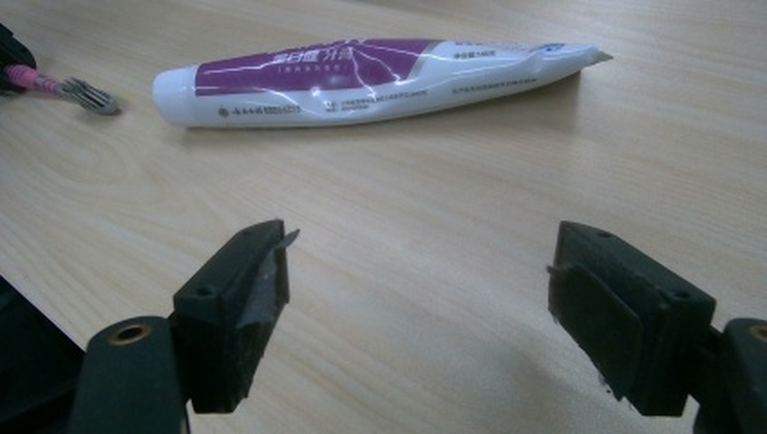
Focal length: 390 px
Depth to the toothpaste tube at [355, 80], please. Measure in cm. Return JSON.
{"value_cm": 17.3}

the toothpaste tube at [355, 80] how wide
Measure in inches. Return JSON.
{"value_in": 1.4}

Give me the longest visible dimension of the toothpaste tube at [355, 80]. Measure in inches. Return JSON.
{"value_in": 7.7}

